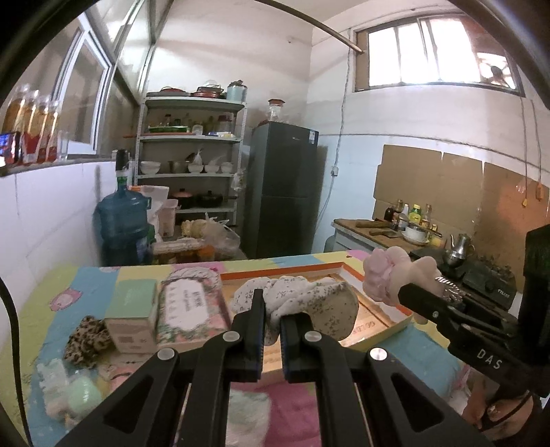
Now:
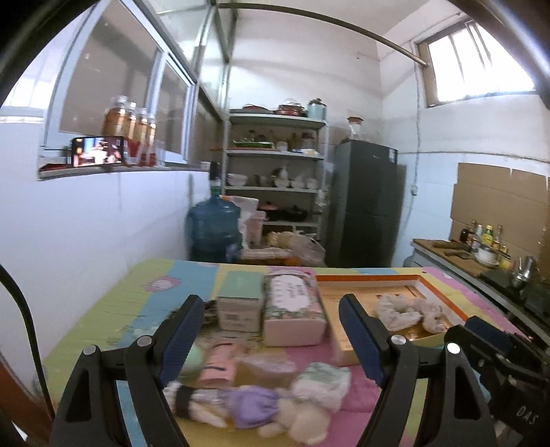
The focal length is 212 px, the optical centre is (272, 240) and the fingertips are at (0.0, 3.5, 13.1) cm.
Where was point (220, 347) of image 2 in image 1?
[118, 378]
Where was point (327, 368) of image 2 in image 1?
[239, 399]
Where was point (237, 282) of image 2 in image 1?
[126, 296]
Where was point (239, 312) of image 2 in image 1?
[132, 334]
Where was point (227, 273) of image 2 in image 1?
[117, 285]
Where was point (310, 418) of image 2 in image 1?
out of view
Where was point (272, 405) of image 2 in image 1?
out of view
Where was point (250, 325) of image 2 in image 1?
[147, 346]
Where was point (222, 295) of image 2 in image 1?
[110, 316]
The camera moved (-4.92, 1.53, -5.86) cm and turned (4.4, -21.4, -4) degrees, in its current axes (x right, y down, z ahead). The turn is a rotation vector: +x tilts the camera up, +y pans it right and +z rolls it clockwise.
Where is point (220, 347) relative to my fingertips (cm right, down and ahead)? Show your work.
Same point in image 1: (118, 378)
Lens distortion: too large to triangulate
Depth by eye ~ 25.3 cm
Right of the camera ~ -7.1 cm
Down from the camera ~ 14.4 cm
From the fingertips = (right, down, depth) - fingertips = (-7.1, 14.4, 25.3) - (0.0, 3.5, 13.1) = (-7.1, 10.9, 12.2) cm
Between the fingers? no
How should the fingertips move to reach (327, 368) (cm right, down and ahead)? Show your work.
Same point in image 1: (239, 399)
Lens distortion: too large to triangulate
Depth by eye ~ 21.2 cm
Right of the camera ~ 6.5 cm
Down from the camera ~ 15.3 cm
From the fingertips = (right, down, depth) - fingertips = (6.5, 15.3, 21.2) - (0.0, 3.5, 13.1) = (6.5, 11.8, 8.1) cm
Between the fingers? no
